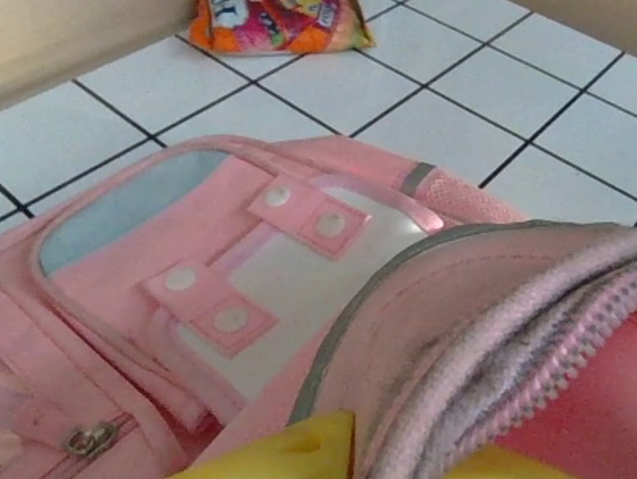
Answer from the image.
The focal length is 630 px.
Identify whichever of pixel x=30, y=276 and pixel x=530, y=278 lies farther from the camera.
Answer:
Looks like pixel x=30, y=276.
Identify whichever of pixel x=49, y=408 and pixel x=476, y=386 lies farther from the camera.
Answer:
Looks like pixel x=49, y=408.
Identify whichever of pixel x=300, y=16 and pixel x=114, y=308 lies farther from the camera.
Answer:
Looks like pixel x=300, y=16.
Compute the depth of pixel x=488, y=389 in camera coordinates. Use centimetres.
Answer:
Looks like 6.6 centimeters.
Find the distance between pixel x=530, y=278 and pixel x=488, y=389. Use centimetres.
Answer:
roughly 1.4 centimeters
